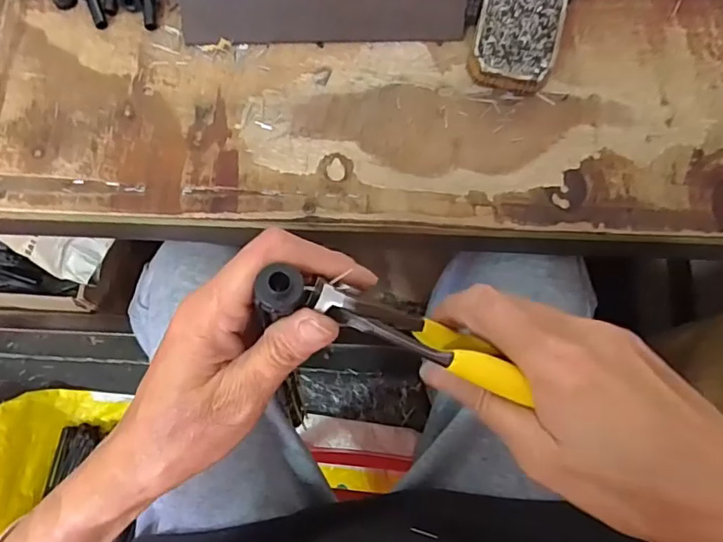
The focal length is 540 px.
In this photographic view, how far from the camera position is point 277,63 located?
43.5 cm

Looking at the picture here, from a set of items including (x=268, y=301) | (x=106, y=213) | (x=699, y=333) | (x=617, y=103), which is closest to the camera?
(x=268, y=301)

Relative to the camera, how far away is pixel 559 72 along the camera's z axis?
440 mm

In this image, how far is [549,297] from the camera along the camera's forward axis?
45.8 centimetres

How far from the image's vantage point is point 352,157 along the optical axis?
416 mm

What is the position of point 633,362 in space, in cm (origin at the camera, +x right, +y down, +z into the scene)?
(10.7, 3.7, 21.8)

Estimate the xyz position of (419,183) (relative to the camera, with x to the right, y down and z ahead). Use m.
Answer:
(0.041, -0.063, 0.409)

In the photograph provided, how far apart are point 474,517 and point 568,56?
1.272ft

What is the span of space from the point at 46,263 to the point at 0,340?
0.388 m

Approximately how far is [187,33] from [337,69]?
121 millimetres

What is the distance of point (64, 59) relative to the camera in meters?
0.427

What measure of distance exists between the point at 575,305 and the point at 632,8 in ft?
0.771

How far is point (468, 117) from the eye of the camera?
429 mm

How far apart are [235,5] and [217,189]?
14.3 centimetres

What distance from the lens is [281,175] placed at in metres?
0.407

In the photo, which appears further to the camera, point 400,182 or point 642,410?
point 400,182

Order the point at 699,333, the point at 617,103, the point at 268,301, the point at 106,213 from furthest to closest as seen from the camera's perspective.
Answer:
the point at 699,333 > the point at 617,103 > the point at 106,213 > the point at 268,301

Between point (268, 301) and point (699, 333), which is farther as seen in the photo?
point (699, 333)

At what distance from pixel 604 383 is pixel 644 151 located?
272 mm

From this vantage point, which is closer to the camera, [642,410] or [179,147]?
[642,410]

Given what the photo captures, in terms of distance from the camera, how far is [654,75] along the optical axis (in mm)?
442

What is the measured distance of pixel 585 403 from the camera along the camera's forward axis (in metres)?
0.211

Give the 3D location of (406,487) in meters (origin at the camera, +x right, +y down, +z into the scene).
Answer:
(0.040, 0.196, 0.473)
